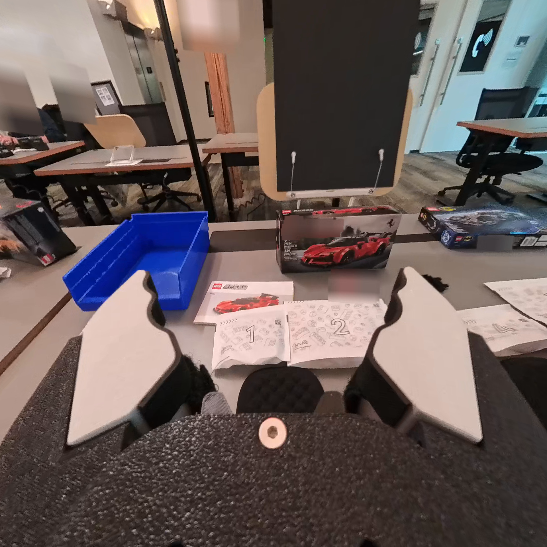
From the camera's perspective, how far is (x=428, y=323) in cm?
8.1

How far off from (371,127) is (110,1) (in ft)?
17.300

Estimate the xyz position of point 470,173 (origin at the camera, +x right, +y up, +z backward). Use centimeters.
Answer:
(187.0, 95.2, -217.5)

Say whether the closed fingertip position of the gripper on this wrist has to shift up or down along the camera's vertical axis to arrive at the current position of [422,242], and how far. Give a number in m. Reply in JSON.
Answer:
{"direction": "up", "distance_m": 0.081}

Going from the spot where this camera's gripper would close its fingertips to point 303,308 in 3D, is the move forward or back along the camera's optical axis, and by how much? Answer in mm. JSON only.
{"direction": "forward", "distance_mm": 303}

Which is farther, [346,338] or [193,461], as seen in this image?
[346,338]

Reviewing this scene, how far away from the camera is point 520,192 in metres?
2.718

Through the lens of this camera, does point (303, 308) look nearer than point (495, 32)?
Yes

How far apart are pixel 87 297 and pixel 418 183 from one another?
12.499ft

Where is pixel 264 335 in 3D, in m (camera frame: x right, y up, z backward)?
(-0.015, -0.106, -0.391)

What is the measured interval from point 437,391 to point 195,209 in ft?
9.429

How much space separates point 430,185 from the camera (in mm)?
3042

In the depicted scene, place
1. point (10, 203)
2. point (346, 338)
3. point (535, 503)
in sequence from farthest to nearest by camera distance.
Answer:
point (10, 203)
point (346, 338)
point (535, 503)

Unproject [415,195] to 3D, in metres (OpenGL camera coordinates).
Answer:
(1.749, 0.965, -2.821)

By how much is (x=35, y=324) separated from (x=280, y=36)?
0.741m

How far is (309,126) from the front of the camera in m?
0.507

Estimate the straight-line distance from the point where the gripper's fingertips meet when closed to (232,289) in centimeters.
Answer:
39.4

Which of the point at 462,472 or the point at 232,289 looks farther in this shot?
the point at 232,289

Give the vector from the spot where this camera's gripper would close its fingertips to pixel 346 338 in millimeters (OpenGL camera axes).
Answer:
(124, -118, -243)

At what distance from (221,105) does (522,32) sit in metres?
4.951

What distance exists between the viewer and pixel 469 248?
0.631 m

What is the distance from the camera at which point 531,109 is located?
3906mm

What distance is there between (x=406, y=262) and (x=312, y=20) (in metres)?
0.552

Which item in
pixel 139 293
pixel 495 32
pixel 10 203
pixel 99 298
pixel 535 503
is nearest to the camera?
pixel 535 503

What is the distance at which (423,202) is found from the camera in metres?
2.625

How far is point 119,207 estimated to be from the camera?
2.828 meters

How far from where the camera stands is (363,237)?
0.519m
